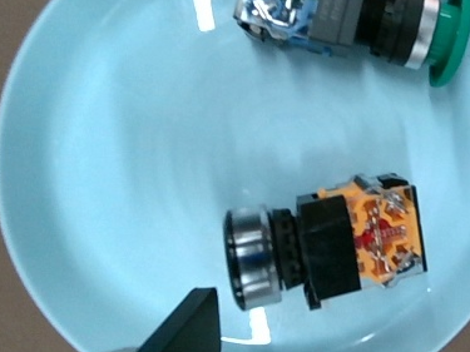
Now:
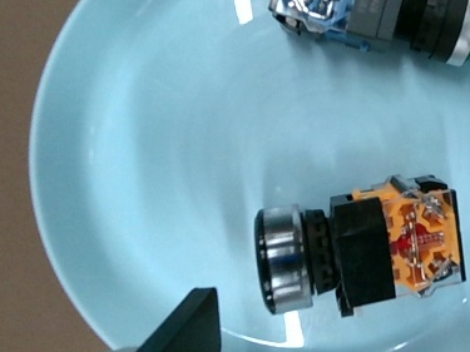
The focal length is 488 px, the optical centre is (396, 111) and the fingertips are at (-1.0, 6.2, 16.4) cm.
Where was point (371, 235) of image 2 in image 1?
[336, 230]
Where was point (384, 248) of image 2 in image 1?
[349, 243]
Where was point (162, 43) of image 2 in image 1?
[126, 51]
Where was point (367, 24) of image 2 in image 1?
[329, 31]
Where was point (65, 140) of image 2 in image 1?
[29, 150]
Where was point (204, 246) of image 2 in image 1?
[172, 247]
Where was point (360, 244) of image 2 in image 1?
[326, 240]
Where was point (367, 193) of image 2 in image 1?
[332, 191]
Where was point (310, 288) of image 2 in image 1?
[278, 284]
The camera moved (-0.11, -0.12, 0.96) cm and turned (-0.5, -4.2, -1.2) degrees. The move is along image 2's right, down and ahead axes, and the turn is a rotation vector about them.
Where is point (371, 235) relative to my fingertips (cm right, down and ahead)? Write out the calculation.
Match in image 1: (336, 230)
Lens distortion: small
Without the rotation = (336, 230) rotated by (0.5, 4.2, 1.2) degrees = (370, 224)
Disparity in y = 224 − 235 = -11 px
Pixels from centre = 224 − 111 = 113 px
Depth = (focal length × move down − pixels from centre × move ahead) / disparity = (488 × (-0.12) − 113 × 0.96) / (-11) = (-58.56 − 108.48) / (-11) = -167.04 / (-11) = 15.2 cm
Right of the camera = (x − centre x) × depth / focal length = (371 − 396) × 15.2 / 488 = -0.8 cm
Down from the camera = (y − centre y) × depth / focal length = (235 − 111) × 15.2 / 488 = 3.9 cm
Offset = (right, down, depth) − fingertips = (-0.8, 3.9, 15.2) − (-1.0, 6.2, 16.4) = (0.2, -2.3, -1.2) cm
Between the fingers? no
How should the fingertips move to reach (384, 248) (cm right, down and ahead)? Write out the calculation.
Match in image 1: (349, 243)
Lens distortion: small
Without the rotation = (349, 243) rotated by (0.5, 4.2, 1.2) degrees = (382, 237)
Disparity in y = 237 − 248 = -11 px
Pixels from centre = 237 − 111 = 126 px
Depth = (focal length × move down − pixels from centre × move ahead) / disparity = (488 × (-0.12) − 126 × 0.96) / (-11) = (-58.56 − 120.96) / (-11) = -179.52 / (-11) = 16.3 cm
Right of the camera = (x − centre x) × depth / focal length = (384 − 396) × 16.3 / 488 = -0.4 cm
Down from the camera = (y − centre y) × depth / focal length = (248 − 111) × 16.3 / 488 = 4.6 cm
Offset = (right, down, depth) − fingertips = (-0.4, 4.6, 16.3) − (-1.0, 6.2, 16.4) = (0.6, -1.6, -0.1) cm
Between the fingers? maybe
